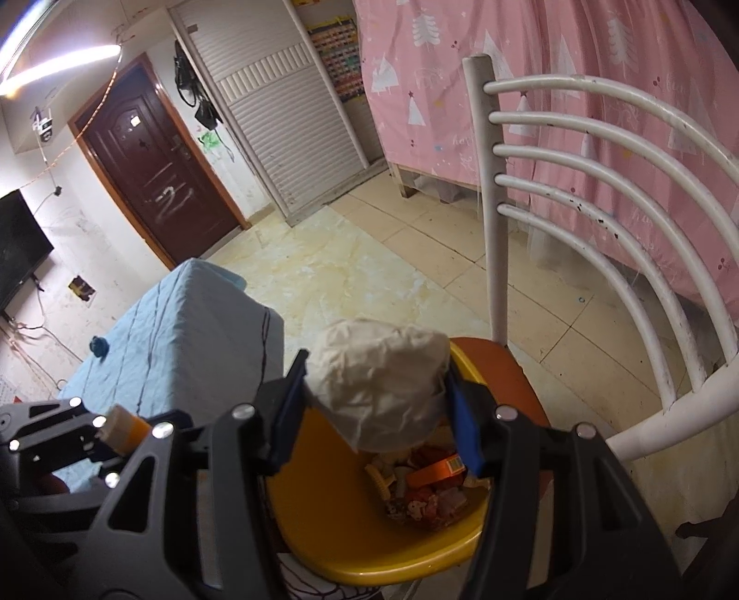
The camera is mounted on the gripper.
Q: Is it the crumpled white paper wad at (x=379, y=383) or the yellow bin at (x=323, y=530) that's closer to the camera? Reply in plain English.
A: From the camera's viewpoint, the closer of the crumpled white paper wad at (x=379, y=383) and the yellow bin at (x=323, y=530) is the crumpled white paper wad.
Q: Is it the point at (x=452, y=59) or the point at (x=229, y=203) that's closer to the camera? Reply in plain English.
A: From the camera's viewpoint, the closer of the point at (x=452, y=59) and the point at (x=229, y=203) is the point at (x=452, y=59).
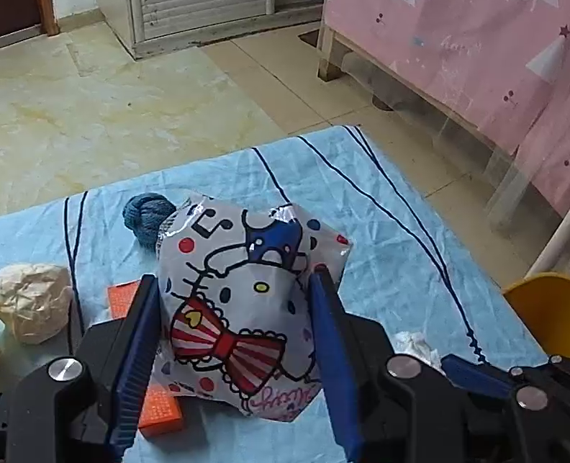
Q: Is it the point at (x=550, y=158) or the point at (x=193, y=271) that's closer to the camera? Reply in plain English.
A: From the camera's viewpoint, the closer of the point at (x=550, y=158) and the point at (x=193, y=271) is the point at (x=193, y=271).
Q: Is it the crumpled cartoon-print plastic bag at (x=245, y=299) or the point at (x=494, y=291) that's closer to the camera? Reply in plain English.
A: From the camera's viewpoint, the closer of the crumpled cartoon-print plastic bag at (x=245, y=299) and the point at (x=494, y=291) is the crumpled cartoon-print plastic bag at (x=245, y=299).
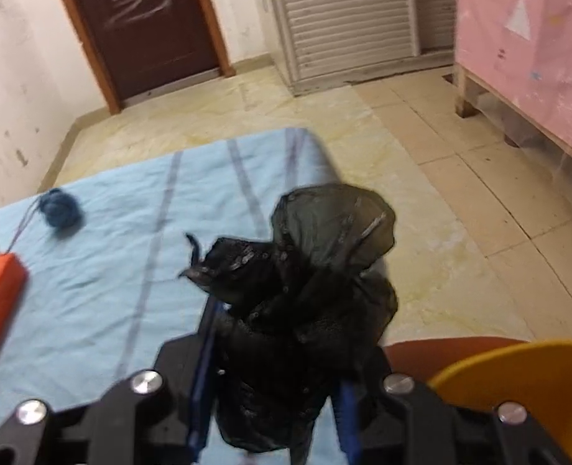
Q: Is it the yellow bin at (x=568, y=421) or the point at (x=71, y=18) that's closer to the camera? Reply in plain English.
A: From the camera's viewpoint, the closer of the yellow bin at (x=568, y=421) and the point at (x=71, y=18) is the yellow bin at (x=568, y=421).
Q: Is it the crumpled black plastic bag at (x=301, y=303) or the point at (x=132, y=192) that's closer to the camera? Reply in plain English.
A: From the camera's viewpoint, the closer of the crumpled black plastic bag at (x=301, y=303) and the point at (x=132, y=192) is the crumpled black plastic bag at (x=301, y=303).
